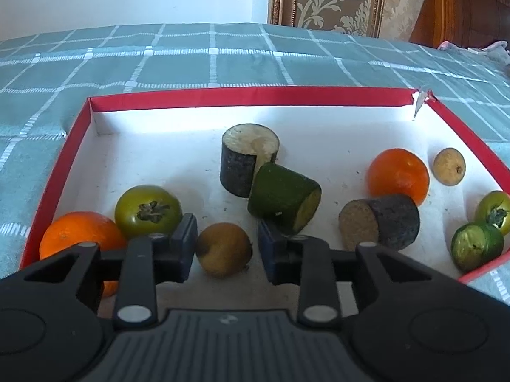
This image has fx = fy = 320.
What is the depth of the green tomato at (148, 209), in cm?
16.2
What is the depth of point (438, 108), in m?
0.260
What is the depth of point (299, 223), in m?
0.164
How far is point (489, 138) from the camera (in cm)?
28.3
